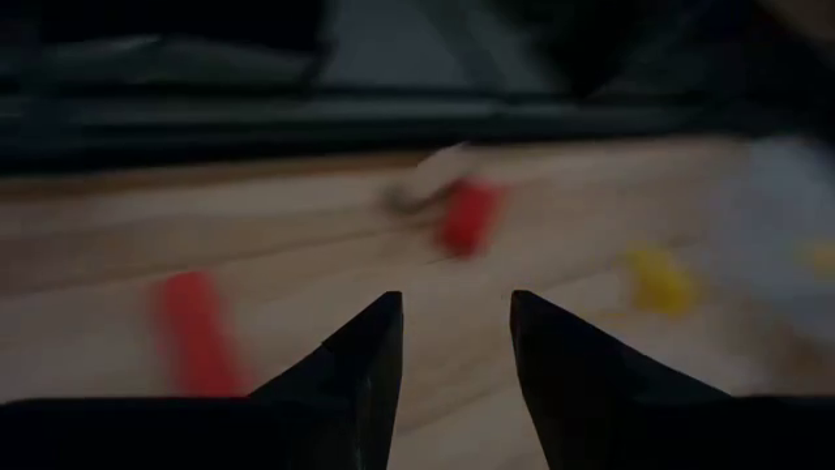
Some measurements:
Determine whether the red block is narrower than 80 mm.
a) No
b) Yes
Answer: b
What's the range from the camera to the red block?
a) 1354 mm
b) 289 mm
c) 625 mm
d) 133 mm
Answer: b
